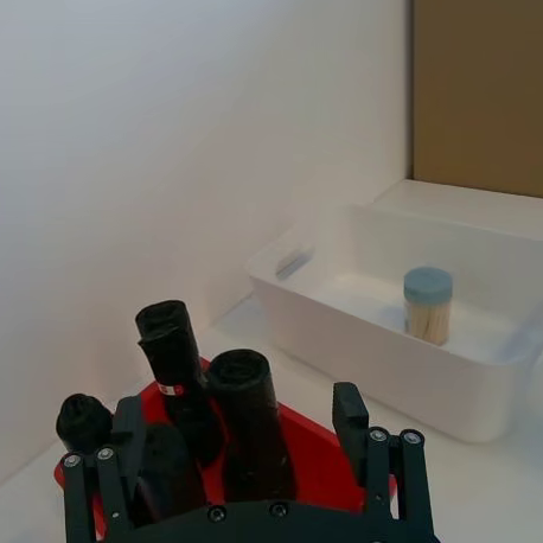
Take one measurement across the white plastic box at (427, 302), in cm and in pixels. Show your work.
Real span ≈ 31.3 cm
Edge pixels: (289, 233), (538, 358)
Span in pixels = √((538 - 289)² + (358 - 233)²) = 279 px
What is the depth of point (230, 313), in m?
0.675
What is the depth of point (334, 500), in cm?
39.5
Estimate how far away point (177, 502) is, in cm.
29.7
